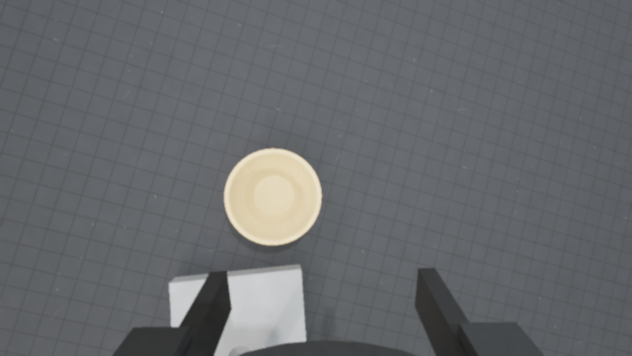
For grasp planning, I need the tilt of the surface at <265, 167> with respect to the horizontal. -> 57°.
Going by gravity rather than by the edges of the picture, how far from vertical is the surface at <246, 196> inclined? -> 33°.
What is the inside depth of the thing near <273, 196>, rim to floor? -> 3 cm.
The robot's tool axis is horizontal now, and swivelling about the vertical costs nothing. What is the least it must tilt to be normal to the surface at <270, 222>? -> 33°.
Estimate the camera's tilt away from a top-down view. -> 8°.
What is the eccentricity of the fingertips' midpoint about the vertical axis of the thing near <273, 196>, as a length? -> 4 cm.
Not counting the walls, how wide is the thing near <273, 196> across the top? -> 7 cm.
